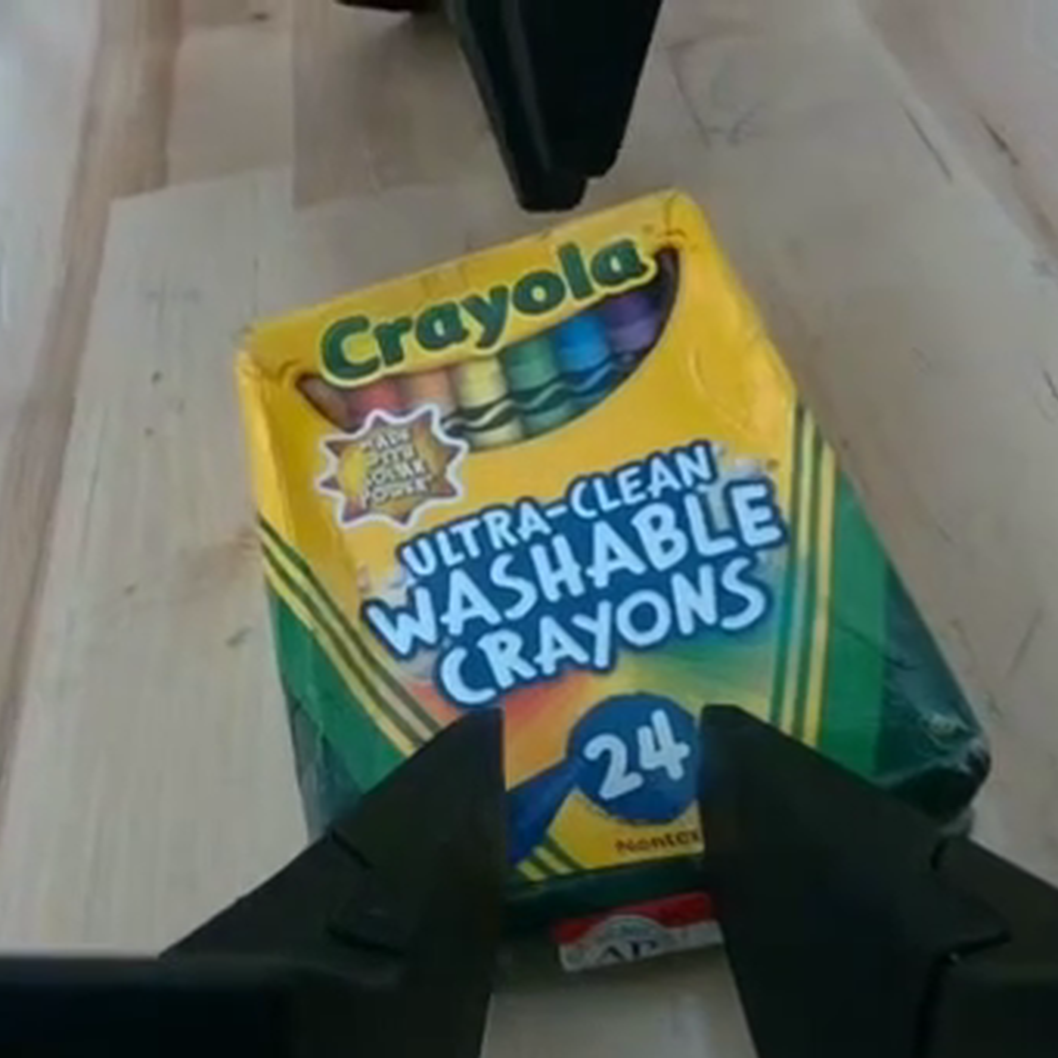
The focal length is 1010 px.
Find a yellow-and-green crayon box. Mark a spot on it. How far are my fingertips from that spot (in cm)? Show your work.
Where the fingertips would meet: at (607, 743), depth ≈ 11.0 cm
Yellow-and-green crayon box: at (572, 541), depth ≈ 12.8 cm
Ahead = object depth − fingertip depth = 12.8 − 11.0 = 1.8 cm
Right of the fingertips ≈ -0.3 cm
Down from the fingertips ≈ -2.2 cm
Distance = √(ahead² + right² + down²) = √(1.8² + (-0.3)² + (-2.2)²) = 2.9 cm
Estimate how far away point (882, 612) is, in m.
0.116
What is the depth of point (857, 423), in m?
0.161
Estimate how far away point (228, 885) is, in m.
0.132
